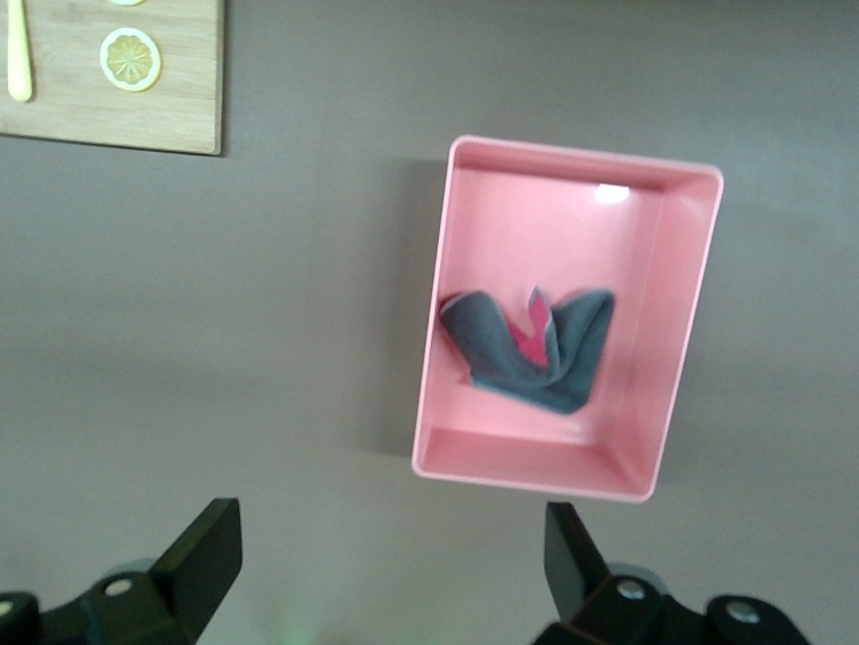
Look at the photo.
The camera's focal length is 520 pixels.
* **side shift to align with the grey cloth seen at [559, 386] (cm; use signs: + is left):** -15.2
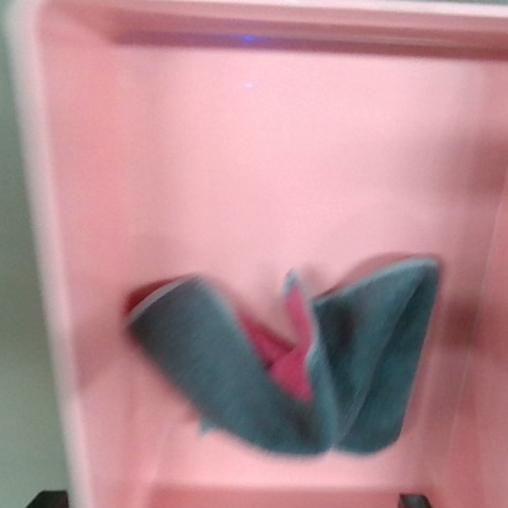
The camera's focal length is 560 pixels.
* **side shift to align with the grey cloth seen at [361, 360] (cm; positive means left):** -6.4
